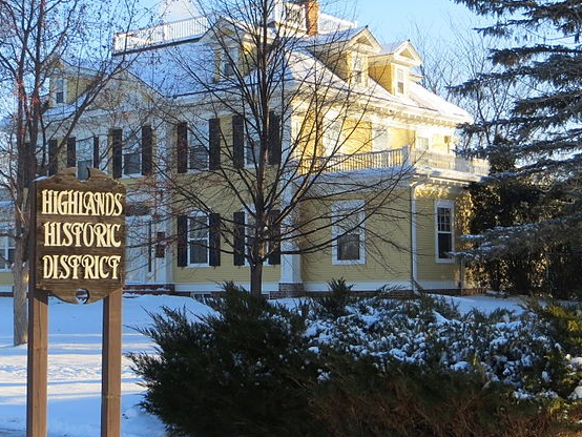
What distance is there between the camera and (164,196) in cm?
2191

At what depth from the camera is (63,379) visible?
14.6 meters

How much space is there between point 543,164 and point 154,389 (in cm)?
1861

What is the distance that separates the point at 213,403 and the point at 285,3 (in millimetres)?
10433

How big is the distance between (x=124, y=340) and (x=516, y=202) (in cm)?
1644

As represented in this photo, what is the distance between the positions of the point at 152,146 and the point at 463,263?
13913 mm

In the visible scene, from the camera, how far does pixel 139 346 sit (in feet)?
67.2

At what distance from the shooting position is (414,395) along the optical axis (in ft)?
27.1

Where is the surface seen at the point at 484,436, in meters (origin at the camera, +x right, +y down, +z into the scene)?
(1.74, 1.96, 8.23)

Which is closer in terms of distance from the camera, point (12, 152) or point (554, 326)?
point (554, 326)

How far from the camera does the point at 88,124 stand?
2326 cm

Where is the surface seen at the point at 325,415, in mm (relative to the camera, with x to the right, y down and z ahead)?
(336, 1944, 8954)

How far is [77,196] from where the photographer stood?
688 cm

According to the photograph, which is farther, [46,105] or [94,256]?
[46,105]

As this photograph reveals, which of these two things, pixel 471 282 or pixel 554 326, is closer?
pixel 554 326

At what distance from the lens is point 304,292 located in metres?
30.8

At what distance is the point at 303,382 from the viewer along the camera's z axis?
913cm

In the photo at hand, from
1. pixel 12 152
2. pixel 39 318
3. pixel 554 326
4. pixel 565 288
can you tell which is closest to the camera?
pixel 39 318

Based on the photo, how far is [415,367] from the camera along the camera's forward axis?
835 cm

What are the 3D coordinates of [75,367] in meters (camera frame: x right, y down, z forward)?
(-3.94, 2.72, 16.39)

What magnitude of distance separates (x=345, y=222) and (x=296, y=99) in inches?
178

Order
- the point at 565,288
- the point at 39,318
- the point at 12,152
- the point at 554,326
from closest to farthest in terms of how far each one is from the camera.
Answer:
1. the point at 39,318
2. the point at 554,326
3. the point at 12,152
4. the point at 565,288

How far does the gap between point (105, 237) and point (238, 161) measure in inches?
486
